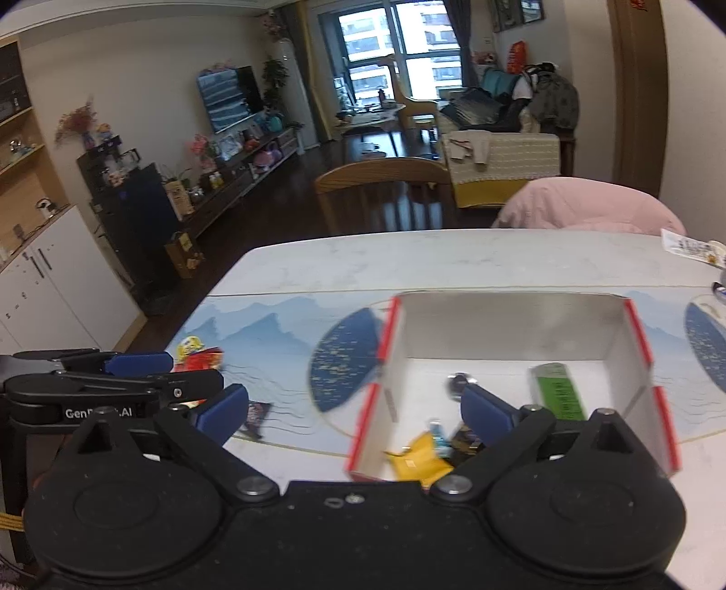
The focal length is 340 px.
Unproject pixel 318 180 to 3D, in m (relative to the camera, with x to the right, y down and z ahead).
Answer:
(-0.123, -0.417, 1.043)

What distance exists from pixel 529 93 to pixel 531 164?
49.9cm

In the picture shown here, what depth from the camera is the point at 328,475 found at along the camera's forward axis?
34.1 cm

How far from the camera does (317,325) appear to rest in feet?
1.739

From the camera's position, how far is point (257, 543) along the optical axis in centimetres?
4.2

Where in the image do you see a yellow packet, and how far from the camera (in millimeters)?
(419, 463), 307 millimeters

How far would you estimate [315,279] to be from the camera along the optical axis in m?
0.625

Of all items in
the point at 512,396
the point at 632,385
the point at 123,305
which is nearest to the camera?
the point at 632,385

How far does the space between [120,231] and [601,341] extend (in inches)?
99.92

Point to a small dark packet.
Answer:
[256, 418]

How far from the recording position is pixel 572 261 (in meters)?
0.509

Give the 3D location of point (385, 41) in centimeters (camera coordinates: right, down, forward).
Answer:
(41.1, -374.1, 362.1)

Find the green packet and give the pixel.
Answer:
(557, 393)

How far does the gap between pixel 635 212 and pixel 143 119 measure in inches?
128.08

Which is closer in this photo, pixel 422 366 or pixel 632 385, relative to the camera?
pixel 632 385

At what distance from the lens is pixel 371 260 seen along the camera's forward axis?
2.072 ft

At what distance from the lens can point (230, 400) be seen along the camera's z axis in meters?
0.111

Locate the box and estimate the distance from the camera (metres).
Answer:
(512,327), 0.363 metres

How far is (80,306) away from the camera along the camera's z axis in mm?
1521

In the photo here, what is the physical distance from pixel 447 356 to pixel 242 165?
3.487 metres

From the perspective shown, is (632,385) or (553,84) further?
(553,84)
